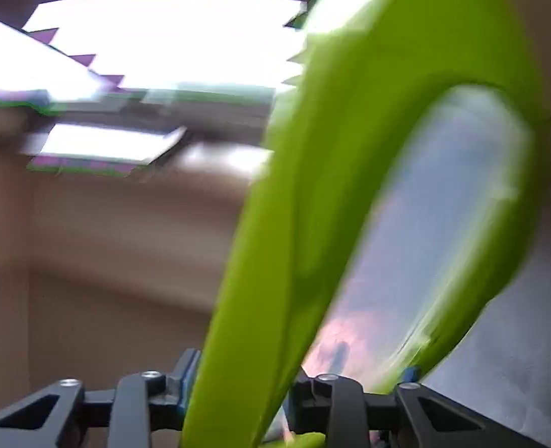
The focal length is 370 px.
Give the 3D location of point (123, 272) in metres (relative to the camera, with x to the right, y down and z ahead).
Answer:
(-0.882, 0.266, 2.044)

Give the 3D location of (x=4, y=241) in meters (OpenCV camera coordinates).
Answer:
(-1.642, 0.053, 1.863)

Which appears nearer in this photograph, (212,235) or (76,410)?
(76,410)

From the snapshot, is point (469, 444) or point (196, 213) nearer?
point (469, 444)

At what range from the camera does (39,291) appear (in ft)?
7.229

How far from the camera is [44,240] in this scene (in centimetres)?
212.6

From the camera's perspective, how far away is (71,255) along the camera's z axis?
2.102 m

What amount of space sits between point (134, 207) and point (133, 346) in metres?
0.866

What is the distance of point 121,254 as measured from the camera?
6.670 feet

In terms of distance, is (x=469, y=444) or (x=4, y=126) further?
(x=4, y=126)

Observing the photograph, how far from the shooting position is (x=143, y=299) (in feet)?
6.714

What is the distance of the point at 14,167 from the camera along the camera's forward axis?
1775mm

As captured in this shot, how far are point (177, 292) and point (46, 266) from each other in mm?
1005

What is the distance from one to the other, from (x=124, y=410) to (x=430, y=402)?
2.82 inches

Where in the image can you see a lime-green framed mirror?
(366,213)

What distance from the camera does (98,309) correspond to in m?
2.120

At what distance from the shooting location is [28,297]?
2229 millimetres

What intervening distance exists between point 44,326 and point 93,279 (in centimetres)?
65.4
